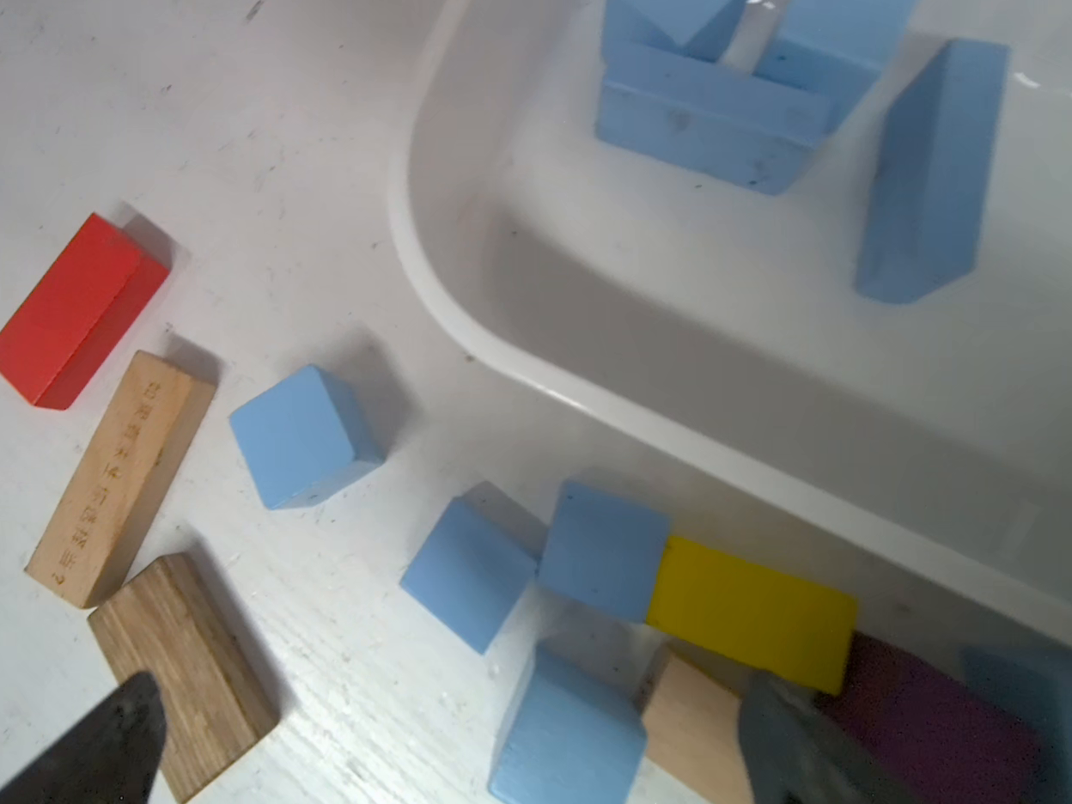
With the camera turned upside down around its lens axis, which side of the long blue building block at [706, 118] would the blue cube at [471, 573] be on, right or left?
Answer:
right
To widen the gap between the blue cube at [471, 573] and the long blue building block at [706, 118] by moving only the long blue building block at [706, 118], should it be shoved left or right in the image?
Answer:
right
